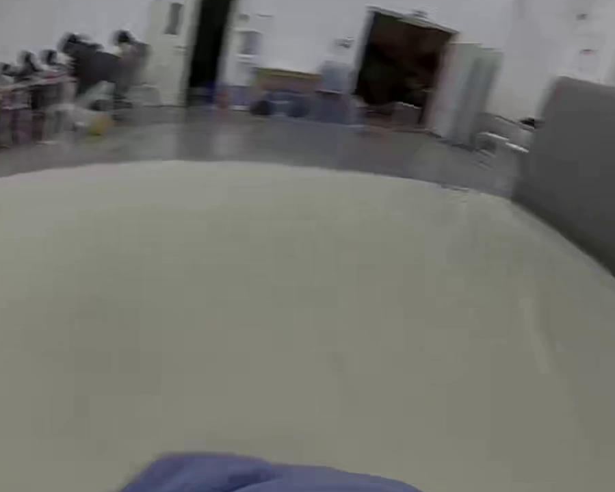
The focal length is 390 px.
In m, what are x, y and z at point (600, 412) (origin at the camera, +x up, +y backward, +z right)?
(-0.192, -0.347, 0.354)

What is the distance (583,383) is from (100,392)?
0.57 m

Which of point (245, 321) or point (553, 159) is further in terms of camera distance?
point (553, 159)

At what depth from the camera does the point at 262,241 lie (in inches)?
25.46

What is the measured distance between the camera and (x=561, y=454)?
290 mm

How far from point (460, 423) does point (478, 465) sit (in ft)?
0.17

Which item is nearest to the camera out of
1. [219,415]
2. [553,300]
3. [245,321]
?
[219,415]

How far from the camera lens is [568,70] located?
19.803ft

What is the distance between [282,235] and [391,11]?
6847 millimetres

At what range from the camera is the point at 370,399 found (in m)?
0.35

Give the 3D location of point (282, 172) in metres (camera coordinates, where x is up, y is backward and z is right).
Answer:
(0.193, -1.030, -0.069)

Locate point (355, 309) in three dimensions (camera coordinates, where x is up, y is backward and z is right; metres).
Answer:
(-0.081, -0.495, 0.061)

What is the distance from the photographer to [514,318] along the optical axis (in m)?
0.52

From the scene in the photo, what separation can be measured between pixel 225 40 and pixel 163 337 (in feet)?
21.44

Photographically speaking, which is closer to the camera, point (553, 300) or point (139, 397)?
point (139, 397)

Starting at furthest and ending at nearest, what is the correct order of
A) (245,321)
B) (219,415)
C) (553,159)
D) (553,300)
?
1. (553,159)
2. (553,300)
3. (245,321)
4. (219,415)

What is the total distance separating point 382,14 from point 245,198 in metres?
6.71

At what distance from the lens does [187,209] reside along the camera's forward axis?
74.4 centimetres

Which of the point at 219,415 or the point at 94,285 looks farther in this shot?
the point at 94,285

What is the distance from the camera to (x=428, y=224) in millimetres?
826

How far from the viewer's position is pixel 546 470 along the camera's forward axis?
274mm

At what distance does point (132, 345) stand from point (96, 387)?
6.7 cm

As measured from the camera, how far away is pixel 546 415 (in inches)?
13.52
